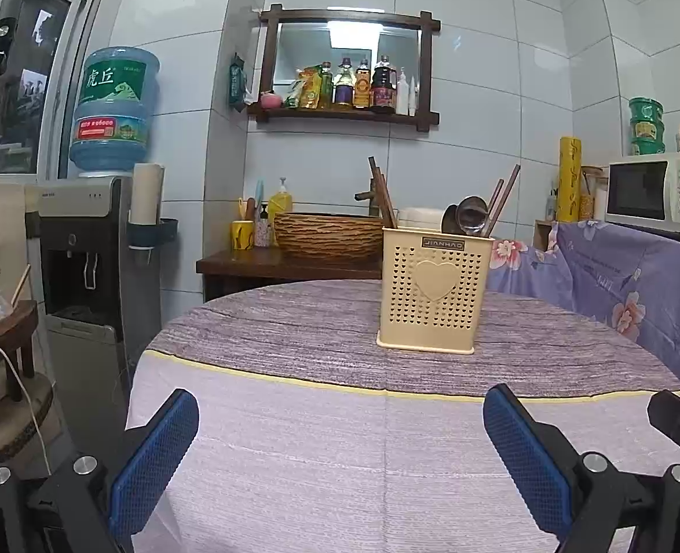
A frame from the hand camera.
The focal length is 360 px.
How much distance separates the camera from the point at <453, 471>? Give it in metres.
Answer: about 0.226m
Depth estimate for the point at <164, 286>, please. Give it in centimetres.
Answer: about 111.1cm
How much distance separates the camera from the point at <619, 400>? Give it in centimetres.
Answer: about 29.7cm
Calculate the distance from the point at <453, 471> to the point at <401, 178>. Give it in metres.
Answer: about 1.323m
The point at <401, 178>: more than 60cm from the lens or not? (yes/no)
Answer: yes
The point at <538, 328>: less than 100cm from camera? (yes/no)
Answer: yes
